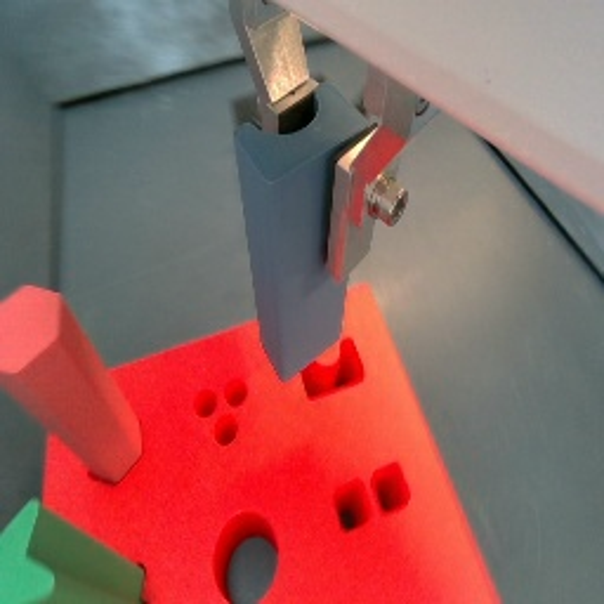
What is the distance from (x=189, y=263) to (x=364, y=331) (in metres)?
0.185

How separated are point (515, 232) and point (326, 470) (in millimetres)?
297

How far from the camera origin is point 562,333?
32.7 centimetres

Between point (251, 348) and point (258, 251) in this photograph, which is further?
point (251, 348)

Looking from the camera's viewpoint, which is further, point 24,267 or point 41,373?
point 24,267

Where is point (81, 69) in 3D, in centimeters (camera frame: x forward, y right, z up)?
(47.5, -27.7, 22.9)

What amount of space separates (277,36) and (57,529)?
0.474ft

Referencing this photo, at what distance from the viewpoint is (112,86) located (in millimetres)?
486

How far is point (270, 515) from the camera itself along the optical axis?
210 mm

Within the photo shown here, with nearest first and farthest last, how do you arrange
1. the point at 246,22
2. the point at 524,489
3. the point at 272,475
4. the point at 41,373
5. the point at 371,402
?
1. the point at 246,22
2. the point at 41,373
3. the point at 272,475
4. the point at 371,402
5. the point at 524,489

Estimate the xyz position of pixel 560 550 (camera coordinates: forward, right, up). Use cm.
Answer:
(24.7, 17.9, -12.5)

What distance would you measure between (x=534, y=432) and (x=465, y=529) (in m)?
0.121

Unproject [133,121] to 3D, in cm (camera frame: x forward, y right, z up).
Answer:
(46.7, -20.6, 17.5)

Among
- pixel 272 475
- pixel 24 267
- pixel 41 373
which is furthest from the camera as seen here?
pixel 24 267

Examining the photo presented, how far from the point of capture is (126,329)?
32.5 centimetres

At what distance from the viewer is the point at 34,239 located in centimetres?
34.7

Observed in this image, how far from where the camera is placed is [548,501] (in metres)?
0.261

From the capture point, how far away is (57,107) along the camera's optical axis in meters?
0.477

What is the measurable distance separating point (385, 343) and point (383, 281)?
3.91 inches

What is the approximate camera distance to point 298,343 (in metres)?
0.180

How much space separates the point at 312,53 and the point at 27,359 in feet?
1.716

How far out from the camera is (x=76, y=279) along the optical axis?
0.350 meters

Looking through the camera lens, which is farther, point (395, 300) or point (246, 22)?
point (395, 300)
